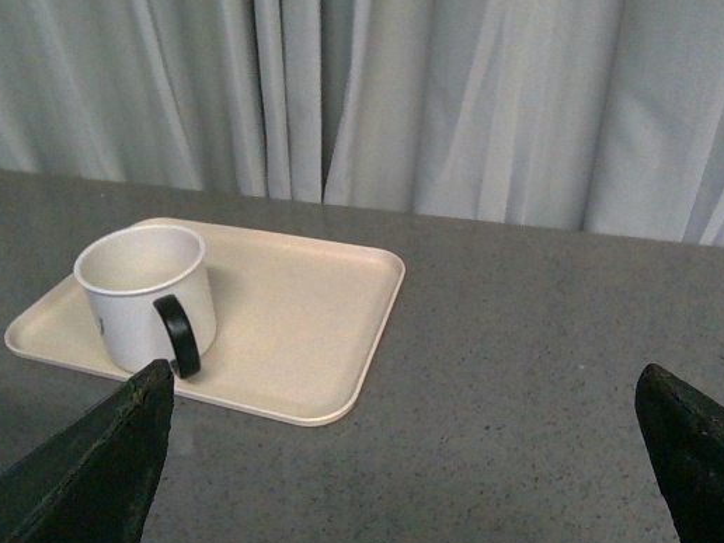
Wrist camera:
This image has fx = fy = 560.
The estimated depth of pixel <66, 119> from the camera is 27.6 inches.
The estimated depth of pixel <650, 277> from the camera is 21.5 inches.
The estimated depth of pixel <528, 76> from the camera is 21.0 inches.
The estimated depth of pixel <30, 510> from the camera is 2.5 inches.
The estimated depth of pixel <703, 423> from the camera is 3.2 inches.
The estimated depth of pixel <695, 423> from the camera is 3.3 inches.
